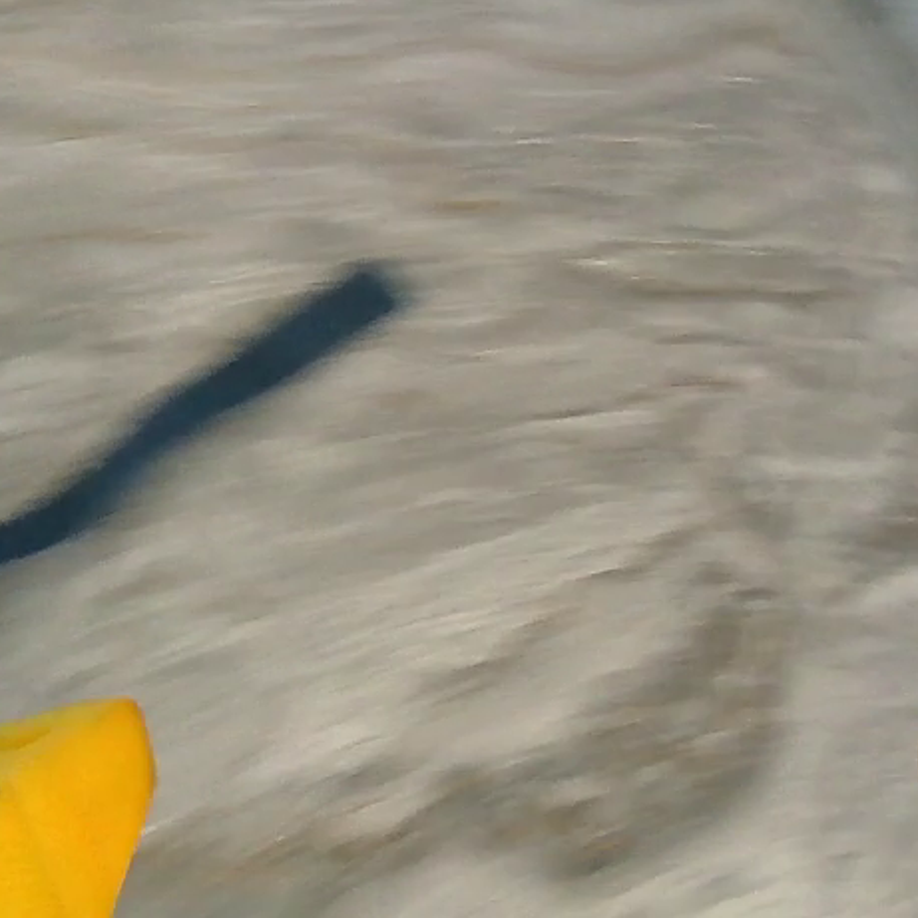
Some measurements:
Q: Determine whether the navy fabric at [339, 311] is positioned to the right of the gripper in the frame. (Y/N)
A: N
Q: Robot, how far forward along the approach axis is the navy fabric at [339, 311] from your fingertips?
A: 7.9 inches
